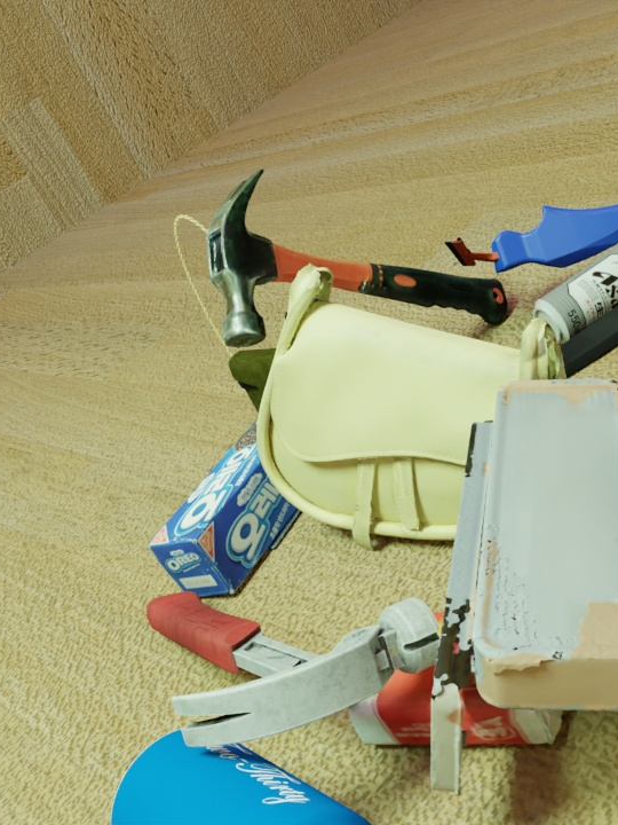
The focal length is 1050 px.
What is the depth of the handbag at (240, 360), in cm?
81.4
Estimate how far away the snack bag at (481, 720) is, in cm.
56.5
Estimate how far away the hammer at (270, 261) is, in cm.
85.9
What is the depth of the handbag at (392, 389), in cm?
70.3
